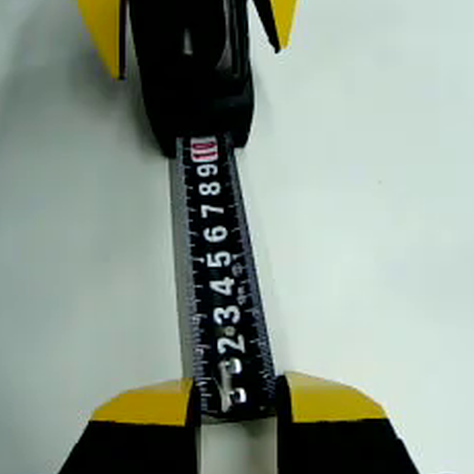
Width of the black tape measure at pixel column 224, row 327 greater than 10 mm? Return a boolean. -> true
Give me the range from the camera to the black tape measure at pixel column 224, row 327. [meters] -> 0.128
